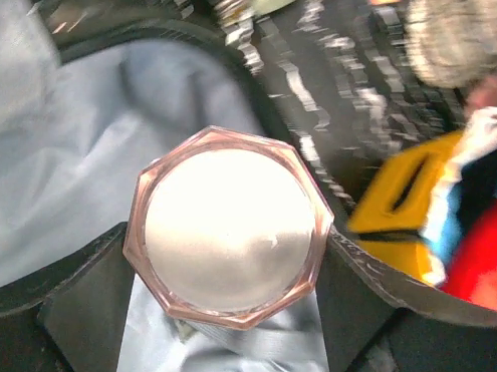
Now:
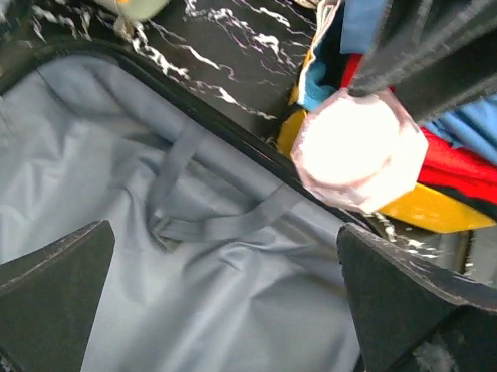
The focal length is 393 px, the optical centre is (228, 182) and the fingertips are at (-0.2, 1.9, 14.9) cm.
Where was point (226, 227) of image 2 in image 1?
[267, 341]
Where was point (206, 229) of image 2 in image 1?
[245, 338]
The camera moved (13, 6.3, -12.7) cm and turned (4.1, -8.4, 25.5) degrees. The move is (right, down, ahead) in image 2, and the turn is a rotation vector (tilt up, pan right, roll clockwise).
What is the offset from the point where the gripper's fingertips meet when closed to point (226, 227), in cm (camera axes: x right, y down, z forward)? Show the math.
Match in image 1: (267, 341)
Lens distortion: small
Corrected for the turn = (267, 341) rotated by (-4.1, 8.4, -25.5) degrees = (403, 333)
Disparity in x = 403 - 226 = 177 px
Pixels from centre = 403 - 228 = 175 px
Depth = (focal length * move right - pixels from centre * move ahead) / disparity = (393 * 13 - 175 * (-12.7)) / 177 = (5109 - (-2222.5)) / 177 = 7331.5 / 177 = 41.4 cm
Right of the camera = (x - centre x) * depth / focal length = (226 - 228) * 41.4 / 393 = -0.2 cm
Down from the camera = (y - centre y) * depth / focal length = (227 - 182) * 41.4 / 393 = 4.7 cm
From the fingertips = (right, down, depth) - fingertips = (-0.2, 4.7, 41.4) - (-0.2, 1.9, 14.9) = (0.0, 2.8, 26.5) cm
Is that point where the fingertips would close? no
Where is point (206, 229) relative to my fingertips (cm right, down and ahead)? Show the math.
Match in image 1: (245, 338)
Lens distortion: small
Corrected for the turn = (245, 338) rotated by (-4.1, 8.4, -25.5) degrees = (380, 339)
Disparity in x = 380 - 206 = 174 px
Pixels from centre = 380 - 228 = 152 px
Depth = (focal length * move right - pixels from centre * move ahead) / disparity = (393 * 13 - 152 * (-12.7)) / 174 = (5109 - (-1930.4)) / 174 = 7039.4 / 174 = 40.5 cm
Right of the camera = (x - centre x) * depth / focal length = (206 - 228) * 40.5 / 393 = -2.3 cm
Down from the camera = (y - centre y) * depth / focal length = (229 - 182) * 40.5 / 393 = 4.8 cm
From the fingertips = (right, down, depth) - fingertips = (-2.3, 4.8, 40.5) - (-0.2, 1.9, 14.9) = (-2.1, 2.9, 25.6) cm
Is that point where the fingertips would close? no
